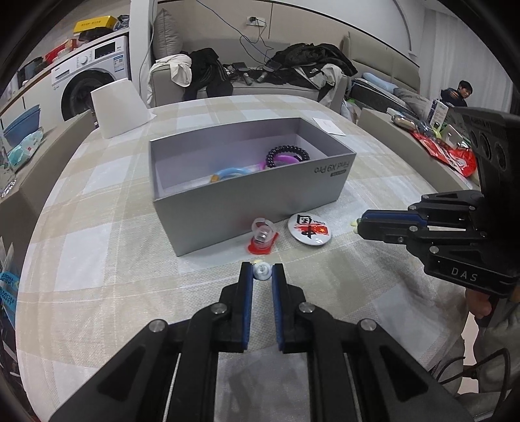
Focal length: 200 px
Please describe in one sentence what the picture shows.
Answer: The picture shows a room with a pale table bearing an open grey box and some small items, a black gripper in the foreground, another black device at the right, and a washing machine and a seat strewn with clothes in the background.
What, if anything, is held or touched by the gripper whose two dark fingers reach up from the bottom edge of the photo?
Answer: A small, pale, round object appears to be held between the tips of the two fingers.
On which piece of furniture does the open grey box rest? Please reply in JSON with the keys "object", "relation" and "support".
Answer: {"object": "open grey box", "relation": "on", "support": "table"}
i need the depth for the thing seen at (x=117, y=108)
Answer in inches.
Answer: 11.0 inches
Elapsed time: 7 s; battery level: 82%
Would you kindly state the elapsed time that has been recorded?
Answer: The recorded elapsed time is 7 s.
